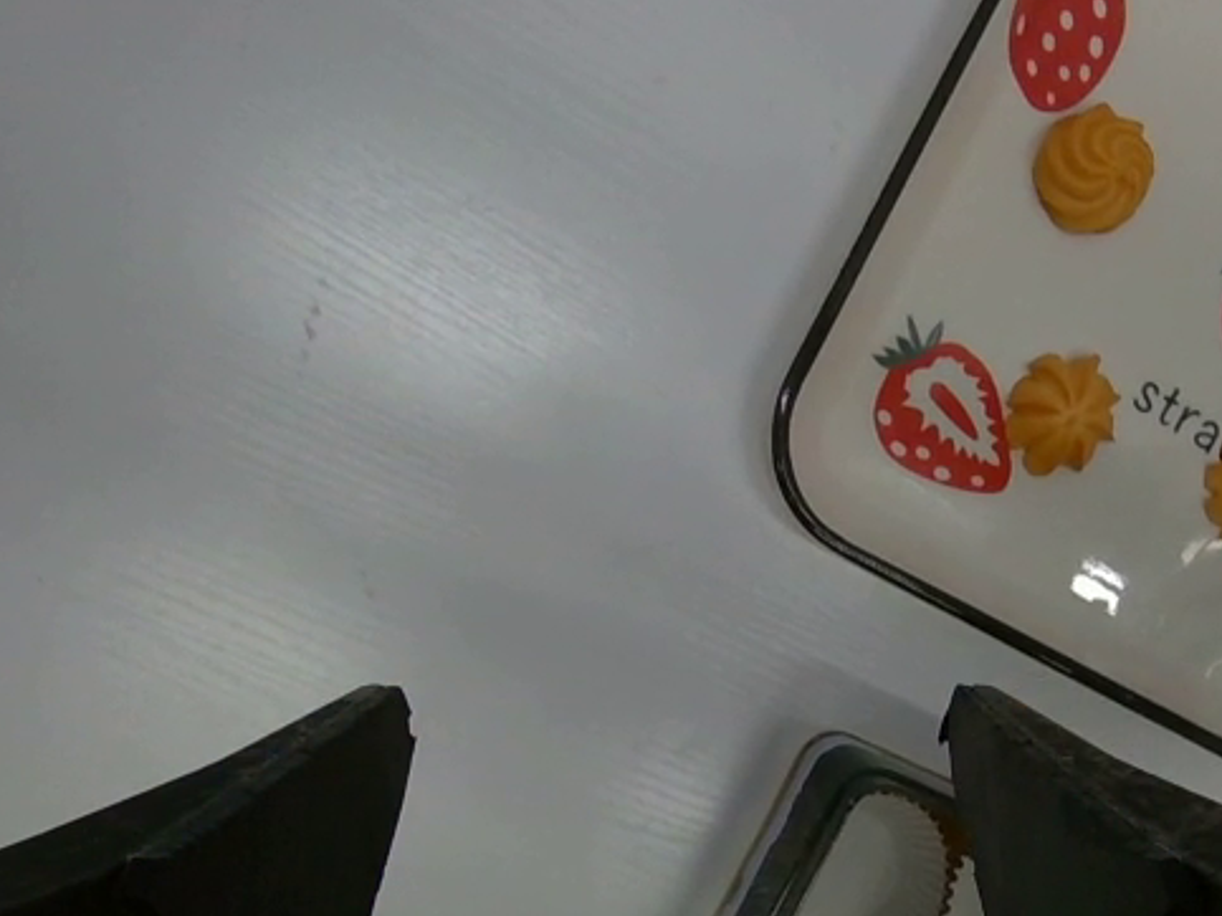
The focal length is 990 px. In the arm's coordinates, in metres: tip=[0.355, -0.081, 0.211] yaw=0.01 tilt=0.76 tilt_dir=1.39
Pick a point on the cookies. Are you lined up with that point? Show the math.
Cookies: pixel (1094, 170)
Going straight down, the gripper lands at: (595, 559)
Gap right in the image ≈ 0.167 m
Gap up in the image ≈ 0.129 m
Image right, in the arm's axes = (cos(yaw), sin(yaw)) = (cos(0.01), sin(0.01)) = (1.000, 0.010)
Image up, in the arm's axes = (-sin(yaw), cos(yaw)) = (-0.010, 1.000)
Move = gap right · image right + gap up · image up = 0.167 · (1.000, 0.010) + 0.129 · (-0.010, 1.000) = (0.166, 0.131) m
New position = tip + move = (0.355, -0.081) + (0.166, 0.131) = (0.521, 0.050) m
Length of the move = √(0.166² + 0.131²) = 0.211 m
Lined up (within 0.02 m)? 0.211 ≥ 0.02, so no
